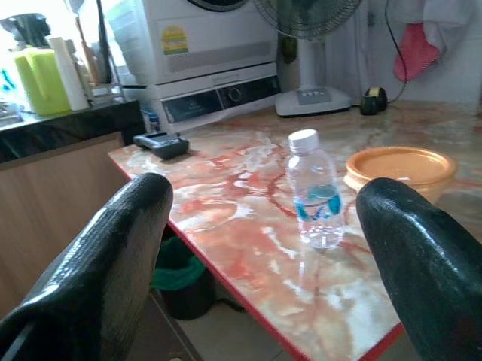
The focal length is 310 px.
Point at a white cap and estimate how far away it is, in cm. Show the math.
Location: (303, 141)
Opposite edges: (289, 144), (317, 138)
Apparent span = sqrt((317 - 289)**2 + (144 - 138)**2) = 29 px
Physical span ~ 2.9 cm
Depth = focal length * physical span / apparent span = 310 * 2.9 / 29 = 31.0 cm
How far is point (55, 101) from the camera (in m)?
1.025
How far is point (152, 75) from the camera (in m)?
1.014
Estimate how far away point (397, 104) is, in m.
0.907
